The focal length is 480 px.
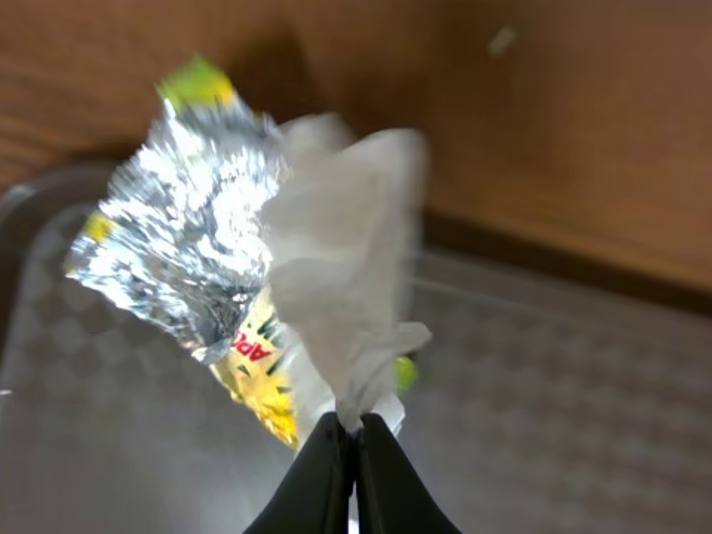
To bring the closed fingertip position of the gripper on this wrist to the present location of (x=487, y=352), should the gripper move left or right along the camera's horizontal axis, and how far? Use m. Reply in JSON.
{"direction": "right", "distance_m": 0.057}

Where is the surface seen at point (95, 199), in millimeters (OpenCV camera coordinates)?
(-102, -26, 185)

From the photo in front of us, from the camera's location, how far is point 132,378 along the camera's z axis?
0.630 ft

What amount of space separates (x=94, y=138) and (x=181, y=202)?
0.067 m

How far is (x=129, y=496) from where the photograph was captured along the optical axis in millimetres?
195

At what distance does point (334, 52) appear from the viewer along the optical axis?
0.626 feet

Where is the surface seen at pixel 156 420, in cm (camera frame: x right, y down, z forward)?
(-8.1, 6.3, 19.4)

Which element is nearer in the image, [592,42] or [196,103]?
[196,103]

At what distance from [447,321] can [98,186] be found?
5.82 inches

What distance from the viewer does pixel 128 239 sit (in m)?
0.161

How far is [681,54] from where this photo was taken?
0.200 m

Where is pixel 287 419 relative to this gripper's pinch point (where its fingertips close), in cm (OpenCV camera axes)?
(-2.4, 2.4, 8.7)

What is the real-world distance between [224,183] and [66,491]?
0.149 m

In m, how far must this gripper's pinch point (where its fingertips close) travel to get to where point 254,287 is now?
0.075

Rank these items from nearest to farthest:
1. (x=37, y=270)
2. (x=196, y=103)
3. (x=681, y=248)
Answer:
1. (x=196, y=103)
2. (x=37, y=270)
3. (x=681, y=248)

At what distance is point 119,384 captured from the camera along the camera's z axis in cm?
19.2

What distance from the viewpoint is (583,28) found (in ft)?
0.645

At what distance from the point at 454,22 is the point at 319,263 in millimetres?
125

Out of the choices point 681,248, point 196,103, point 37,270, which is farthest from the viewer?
point 681,248

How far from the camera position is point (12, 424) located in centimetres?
19.0

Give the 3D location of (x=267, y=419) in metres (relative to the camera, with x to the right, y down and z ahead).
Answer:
(-0.034, 0.059, 0.185)

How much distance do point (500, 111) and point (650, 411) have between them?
144 mm

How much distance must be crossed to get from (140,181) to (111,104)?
2.28 inches

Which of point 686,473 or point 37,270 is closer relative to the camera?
point 37,270

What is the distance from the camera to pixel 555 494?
0.208 meters

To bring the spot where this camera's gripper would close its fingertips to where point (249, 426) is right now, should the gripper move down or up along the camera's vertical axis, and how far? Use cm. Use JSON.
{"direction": "down", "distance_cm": 3.2}
